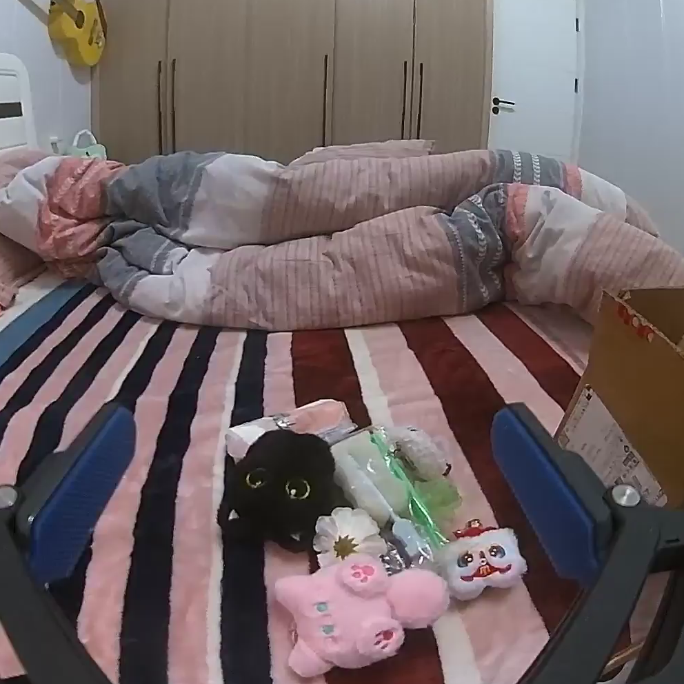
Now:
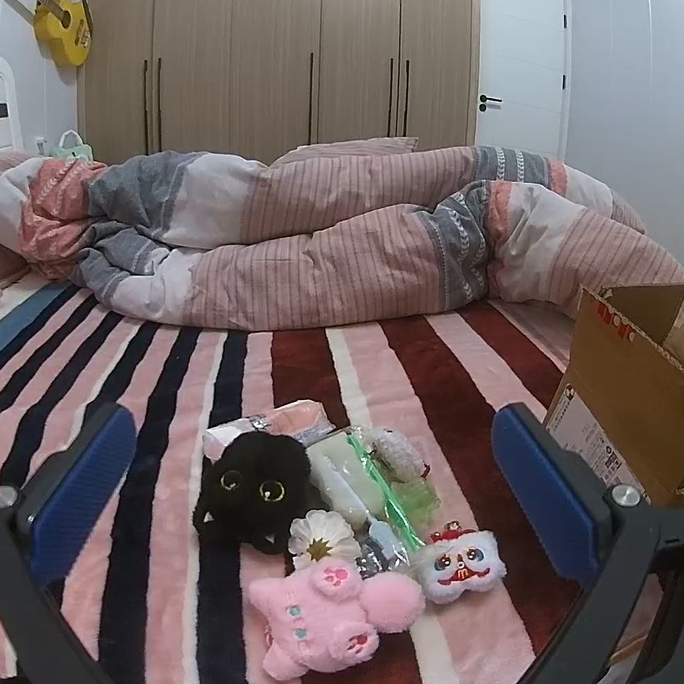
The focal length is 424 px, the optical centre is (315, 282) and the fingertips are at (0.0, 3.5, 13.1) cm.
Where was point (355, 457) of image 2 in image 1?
[379, 456]
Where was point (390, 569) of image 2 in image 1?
[414, 566]
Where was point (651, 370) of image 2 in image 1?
[669, 370]
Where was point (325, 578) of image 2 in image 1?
[352, 575]
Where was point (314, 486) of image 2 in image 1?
[337, 484]
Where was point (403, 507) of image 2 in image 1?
[427, 505]
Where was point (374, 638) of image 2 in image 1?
[399, 634]
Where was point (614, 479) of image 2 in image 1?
[630, 477]
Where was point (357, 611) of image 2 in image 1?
[384, 607]
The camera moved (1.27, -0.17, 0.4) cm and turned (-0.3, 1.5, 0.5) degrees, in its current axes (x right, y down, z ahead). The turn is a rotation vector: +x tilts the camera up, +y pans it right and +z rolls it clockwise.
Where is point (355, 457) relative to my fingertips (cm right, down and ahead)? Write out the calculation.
In image 1: (379, 456)
Lens distortion: too large to triangulate
Depth by eye ≈ 31.9 cm
Right of the camera ≈ 3.2 cm
Down from the camera ≈ 14.1 cm
Offset = (right, down, depth) - fingertips = (3.2, 14.1, 31.9) - (0.0, 3.5, 13.1) = (3.2, 10.6, 18.8) cm
Between the fingers? no
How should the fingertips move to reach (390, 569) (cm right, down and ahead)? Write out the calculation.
In image 1: (414, 566)
Lens distortion: too large to triangulate
Depth by eye ≈ 24.7 cm
Right of the camera ≈ 5.4 cm
Down from the camera ≈ 20.3 cm
Offset = (right, down, depth) - fingertips = (5.4, 20.3, 24.7) - (0.0, 3.5, 13.1) = (5.4, 16.8, 11.6) cm
Between the fingers? no
